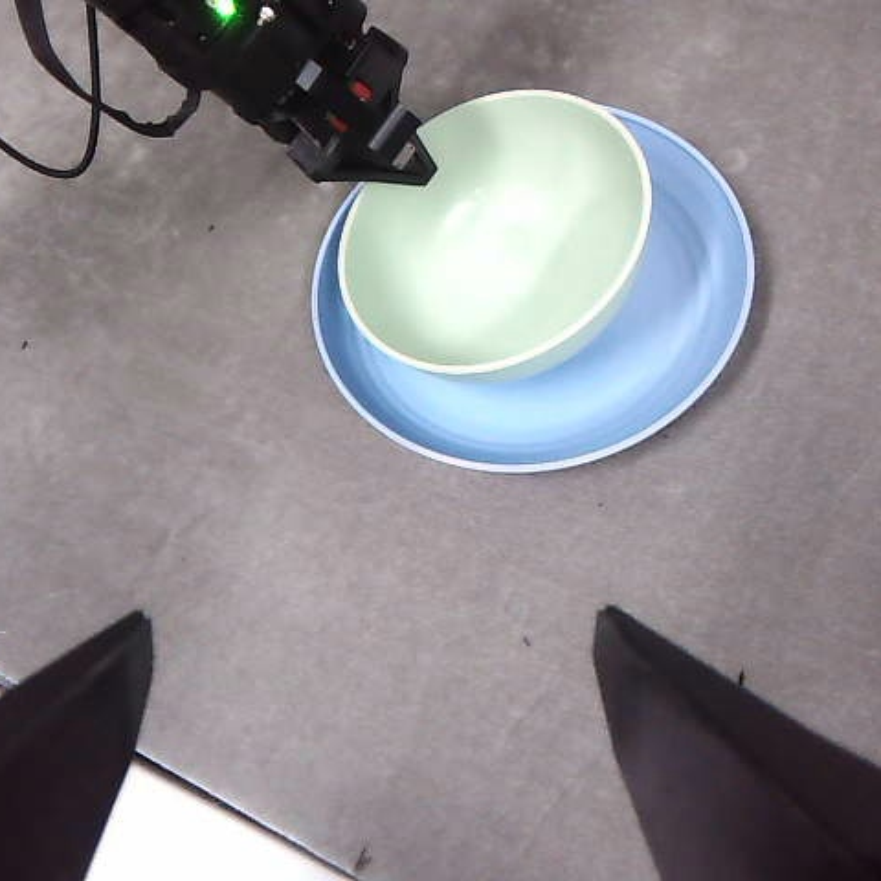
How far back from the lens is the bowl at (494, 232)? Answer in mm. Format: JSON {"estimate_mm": 411}
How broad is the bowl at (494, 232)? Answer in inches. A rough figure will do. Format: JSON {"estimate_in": 5}
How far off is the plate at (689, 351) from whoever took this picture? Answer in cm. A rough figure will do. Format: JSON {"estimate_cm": 37}
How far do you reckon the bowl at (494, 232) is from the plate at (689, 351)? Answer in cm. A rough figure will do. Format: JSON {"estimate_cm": 11}
